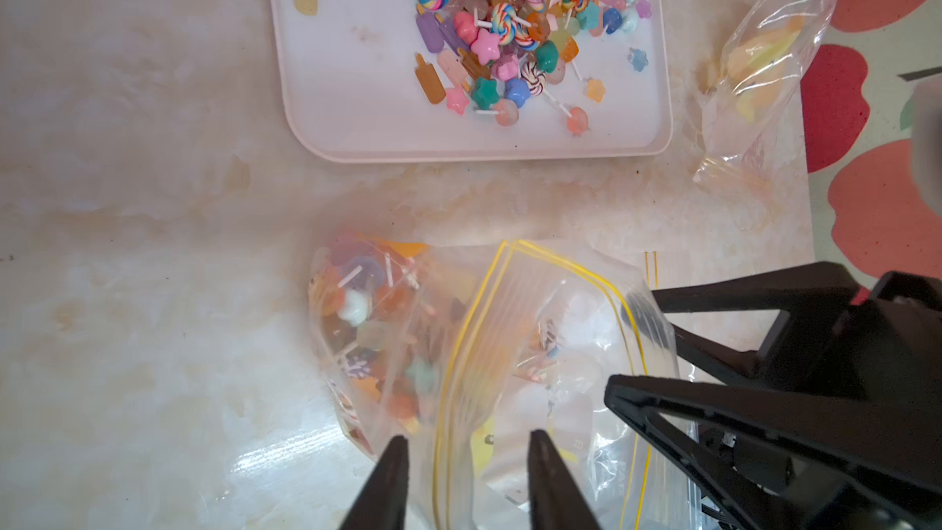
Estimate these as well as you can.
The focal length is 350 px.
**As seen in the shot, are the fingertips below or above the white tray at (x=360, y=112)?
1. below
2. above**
1

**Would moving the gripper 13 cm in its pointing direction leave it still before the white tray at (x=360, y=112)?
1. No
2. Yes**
2

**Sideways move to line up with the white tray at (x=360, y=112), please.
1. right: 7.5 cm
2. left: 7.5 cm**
2

